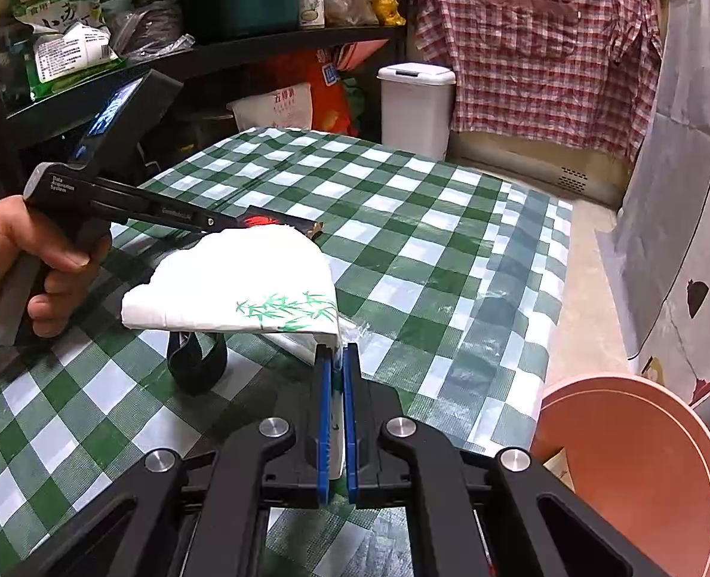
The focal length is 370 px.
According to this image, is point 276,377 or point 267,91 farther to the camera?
point 267,91

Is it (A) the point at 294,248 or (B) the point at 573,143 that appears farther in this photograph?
(B) the point at 573,143

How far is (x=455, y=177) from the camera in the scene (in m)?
0.42

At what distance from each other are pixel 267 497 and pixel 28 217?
20.5cm

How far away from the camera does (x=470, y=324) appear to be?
242mm

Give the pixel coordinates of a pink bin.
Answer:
[634,479]

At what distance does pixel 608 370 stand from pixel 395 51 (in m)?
1.08

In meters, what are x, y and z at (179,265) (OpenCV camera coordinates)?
(-0.068, -0.008, 0.130)

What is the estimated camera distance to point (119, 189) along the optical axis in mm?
182

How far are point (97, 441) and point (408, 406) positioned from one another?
0.18m

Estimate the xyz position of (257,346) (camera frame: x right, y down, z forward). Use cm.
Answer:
(-6.2, 3.8, 22.7)

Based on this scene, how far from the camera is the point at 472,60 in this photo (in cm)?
92.6

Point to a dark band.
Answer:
(194, 360)

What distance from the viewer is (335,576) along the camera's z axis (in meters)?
0.13

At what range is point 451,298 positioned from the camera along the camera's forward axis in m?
0.26

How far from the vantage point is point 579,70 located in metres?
0.79

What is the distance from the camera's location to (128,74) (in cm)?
32.5

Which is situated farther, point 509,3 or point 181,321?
point 509,3
